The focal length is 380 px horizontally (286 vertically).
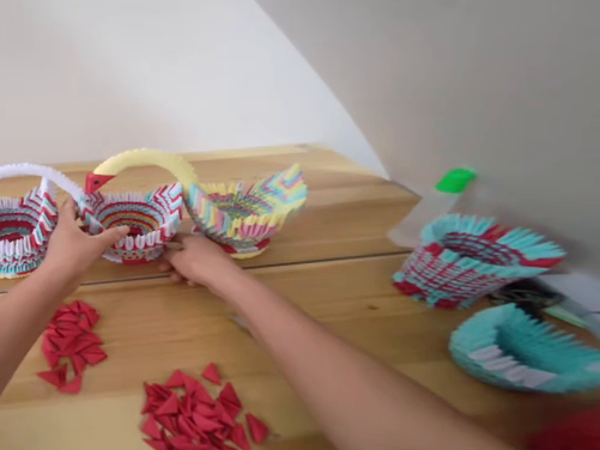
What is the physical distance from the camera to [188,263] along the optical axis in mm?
408

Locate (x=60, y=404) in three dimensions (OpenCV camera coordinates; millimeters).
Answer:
(-187, 219, 293)

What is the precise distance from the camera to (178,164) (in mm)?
419

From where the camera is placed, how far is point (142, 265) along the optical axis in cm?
47.3

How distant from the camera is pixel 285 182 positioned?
20.66 inches

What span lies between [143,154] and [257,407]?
1.091 ft

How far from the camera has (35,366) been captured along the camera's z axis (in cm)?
30.6

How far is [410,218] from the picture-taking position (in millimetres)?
642

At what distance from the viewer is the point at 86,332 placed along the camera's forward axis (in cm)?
34.8

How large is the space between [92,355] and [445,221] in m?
0.41

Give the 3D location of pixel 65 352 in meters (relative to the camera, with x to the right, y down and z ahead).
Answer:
(-0.201, 0.171, 0.323)

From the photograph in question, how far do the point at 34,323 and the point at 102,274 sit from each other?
196 millimetres

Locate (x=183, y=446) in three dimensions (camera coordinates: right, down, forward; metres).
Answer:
(-0.079, 0.235, 0.305)

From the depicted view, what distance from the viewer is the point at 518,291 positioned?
60.5cm

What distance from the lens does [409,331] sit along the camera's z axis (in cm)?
53.3
